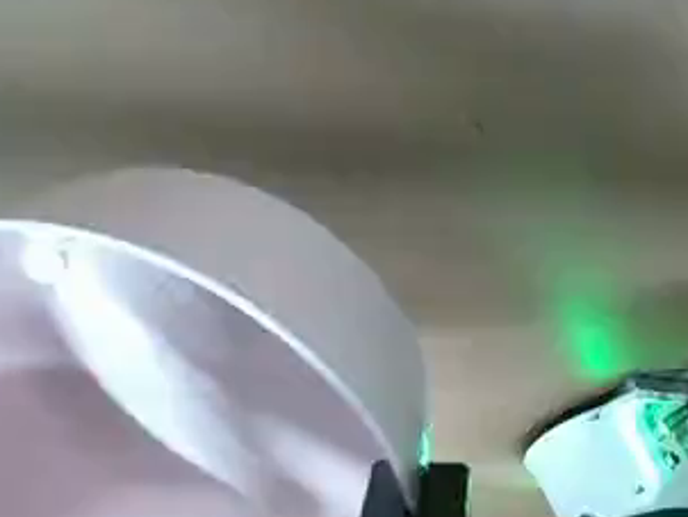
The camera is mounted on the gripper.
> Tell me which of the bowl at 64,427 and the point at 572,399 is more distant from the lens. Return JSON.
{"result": "point at 572,399"}
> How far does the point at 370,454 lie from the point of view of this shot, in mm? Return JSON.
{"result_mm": 214}
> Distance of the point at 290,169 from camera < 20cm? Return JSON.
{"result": false}
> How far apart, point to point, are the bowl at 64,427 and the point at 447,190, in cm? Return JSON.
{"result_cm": 34.5}
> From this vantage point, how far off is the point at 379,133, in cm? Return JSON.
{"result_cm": 49.1}
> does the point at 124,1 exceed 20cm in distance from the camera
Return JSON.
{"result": true}
